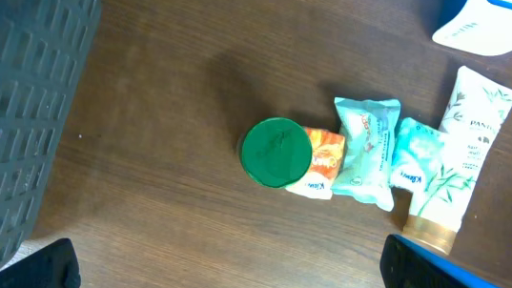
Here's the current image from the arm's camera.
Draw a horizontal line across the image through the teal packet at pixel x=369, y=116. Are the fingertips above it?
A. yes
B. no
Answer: B
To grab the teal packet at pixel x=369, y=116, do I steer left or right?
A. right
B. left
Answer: A
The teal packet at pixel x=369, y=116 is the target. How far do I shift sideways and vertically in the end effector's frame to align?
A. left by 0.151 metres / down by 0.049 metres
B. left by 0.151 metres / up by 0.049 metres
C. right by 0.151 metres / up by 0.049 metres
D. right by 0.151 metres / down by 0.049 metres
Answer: D
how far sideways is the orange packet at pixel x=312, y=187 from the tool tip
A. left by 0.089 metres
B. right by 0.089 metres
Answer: B
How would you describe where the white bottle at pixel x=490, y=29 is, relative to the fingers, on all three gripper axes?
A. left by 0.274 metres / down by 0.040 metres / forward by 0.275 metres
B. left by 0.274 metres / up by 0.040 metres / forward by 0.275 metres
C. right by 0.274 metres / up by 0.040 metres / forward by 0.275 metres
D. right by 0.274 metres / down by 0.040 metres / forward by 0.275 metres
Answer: C
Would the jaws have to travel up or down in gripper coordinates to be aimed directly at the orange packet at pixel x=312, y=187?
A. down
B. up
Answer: A
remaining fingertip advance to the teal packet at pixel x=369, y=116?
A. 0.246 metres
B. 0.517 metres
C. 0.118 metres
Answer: A
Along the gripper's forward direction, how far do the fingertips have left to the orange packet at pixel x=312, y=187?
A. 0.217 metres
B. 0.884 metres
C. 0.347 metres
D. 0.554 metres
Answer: A
